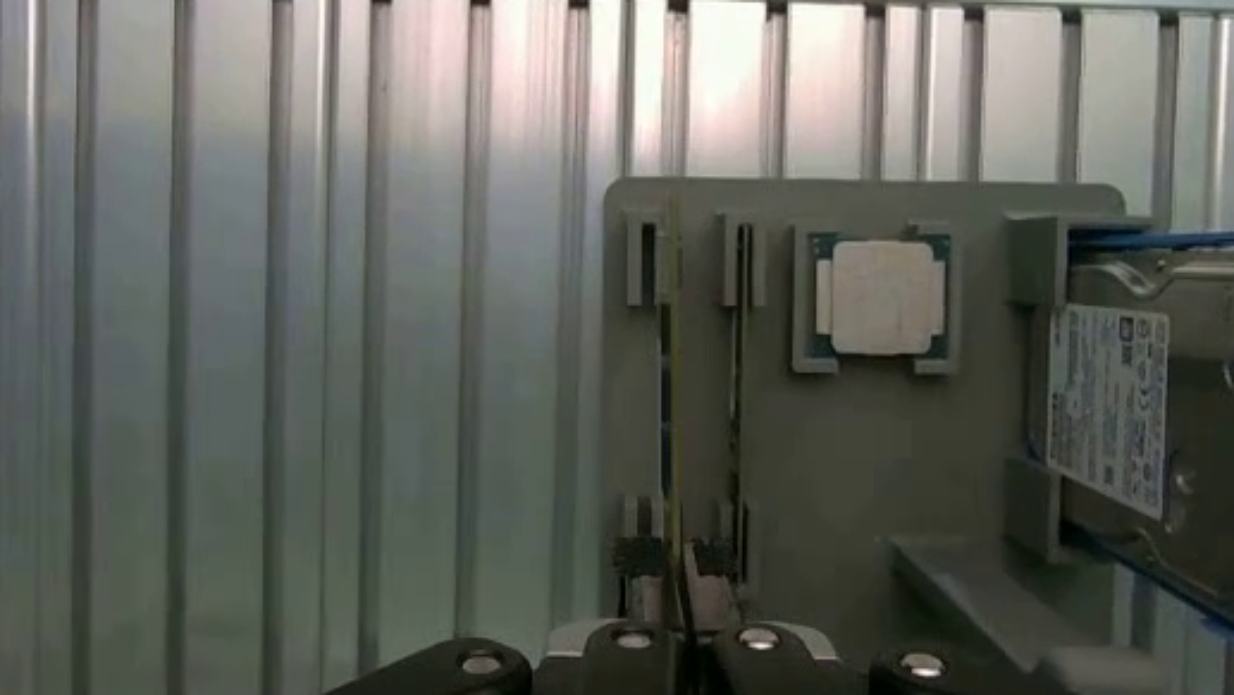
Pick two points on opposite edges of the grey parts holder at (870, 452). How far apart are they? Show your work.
True span ~ 19.0 cm
Edges: (857, 658), (864, 182)
Span in pixels = sqrt((864 - 857)**2 + (658 - 182)**2) = 476 px
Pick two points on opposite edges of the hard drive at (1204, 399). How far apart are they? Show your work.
True span ~ 10.1 cm
Edges: (1202, 247), (1207, 607)
Span in pixels = sqrt((1207 - 1202)**2 + (607 - 247)**2) = 360 px
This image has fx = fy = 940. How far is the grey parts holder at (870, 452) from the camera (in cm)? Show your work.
Distance = focal length * true span / span in pixels = 940 * 19.0 / 476 = 37.5 cm
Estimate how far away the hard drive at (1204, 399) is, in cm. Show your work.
Distance = focal length * true span / span in pixels = 940 * 10.1 / 360 = 26.4 cm
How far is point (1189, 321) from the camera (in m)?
0.27
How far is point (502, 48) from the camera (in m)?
0.38
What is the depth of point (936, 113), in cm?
38.0
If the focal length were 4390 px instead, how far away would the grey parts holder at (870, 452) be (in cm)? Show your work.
Distance = focal length * true span / span in pixels = 4390 * 19.0 / 476 = 175.2 cm
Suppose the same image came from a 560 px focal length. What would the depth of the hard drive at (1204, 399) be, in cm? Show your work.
Distance = focal length * true span / span in pixels = 560 * 10.1 / 360 = 15.7 cm
